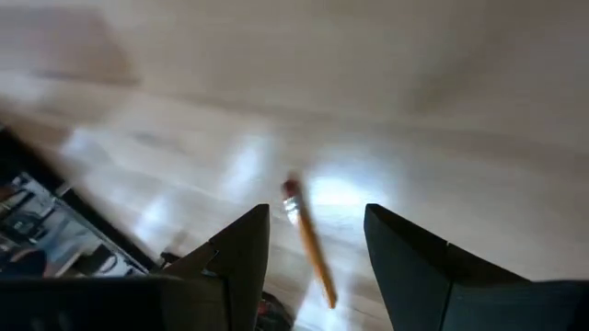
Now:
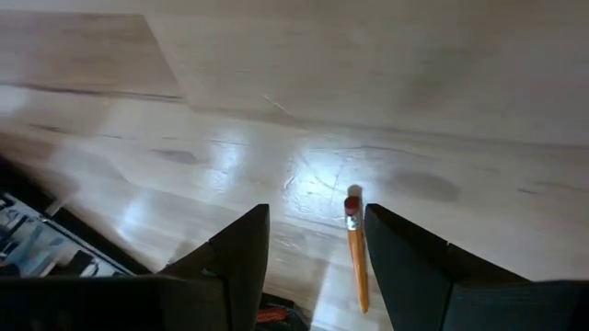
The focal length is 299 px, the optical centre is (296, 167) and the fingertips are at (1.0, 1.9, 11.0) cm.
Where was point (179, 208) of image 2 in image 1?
[183, 198]
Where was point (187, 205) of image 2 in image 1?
[188, 196]
